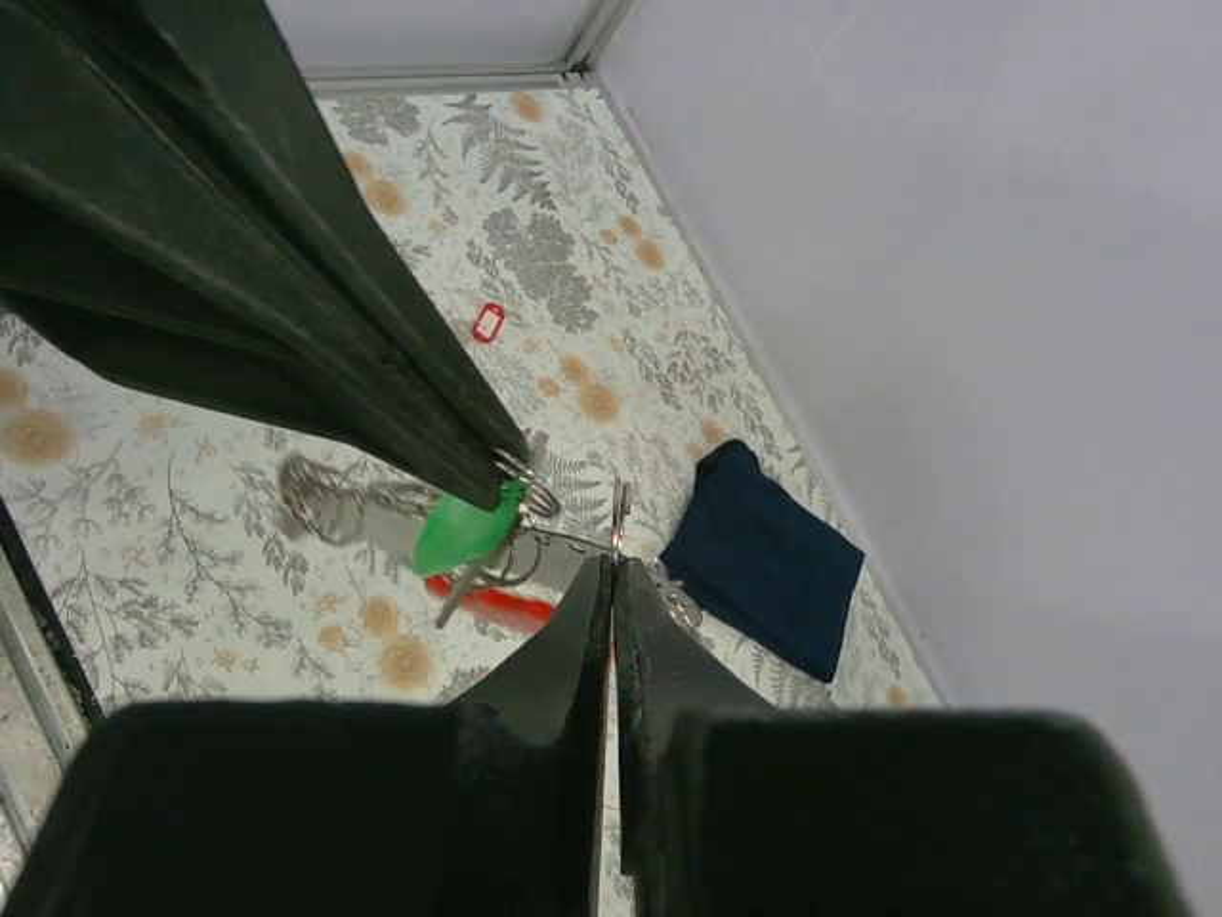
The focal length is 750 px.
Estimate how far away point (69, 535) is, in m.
0.483
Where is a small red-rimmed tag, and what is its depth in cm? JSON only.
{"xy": [487, 325], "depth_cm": 70.7}
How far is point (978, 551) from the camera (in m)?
0.790
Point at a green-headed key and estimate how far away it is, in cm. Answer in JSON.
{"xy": [464, 532], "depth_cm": 13.0}
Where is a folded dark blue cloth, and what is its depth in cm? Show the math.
Pixel: (762, 553)
Endpoints: (691, 497), (842, 638)
Apparent span = √((842 − 691)² + (638 − 497)²) = 207 px
Actual span ≈ 22.2 cm
Distance from the camera = focal length × actual span ÷ apparent span = 750 × 22.2 ÷ 207 = 80.4 cm
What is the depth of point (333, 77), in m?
0.721
